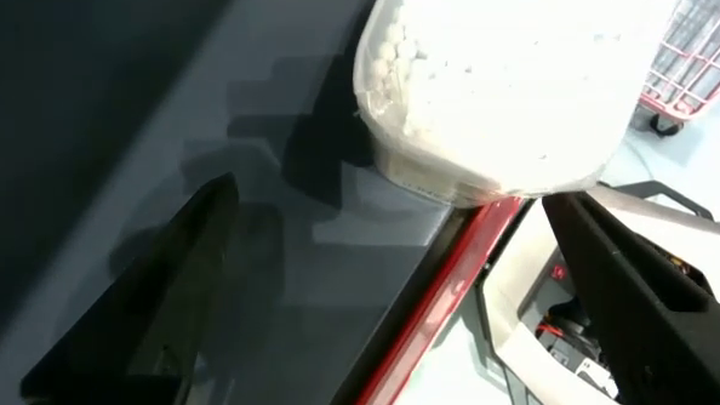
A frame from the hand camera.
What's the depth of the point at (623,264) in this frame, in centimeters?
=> 9.0 cm.
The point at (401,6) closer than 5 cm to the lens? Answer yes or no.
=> No.
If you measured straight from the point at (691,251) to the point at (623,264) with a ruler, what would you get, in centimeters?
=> 92.1 cm.
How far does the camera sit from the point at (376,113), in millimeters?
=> 86 mm.
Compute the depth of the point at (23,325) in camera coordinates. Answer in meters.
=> 0.172 m.
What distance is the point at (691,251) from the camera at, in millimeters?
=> 781 mm.
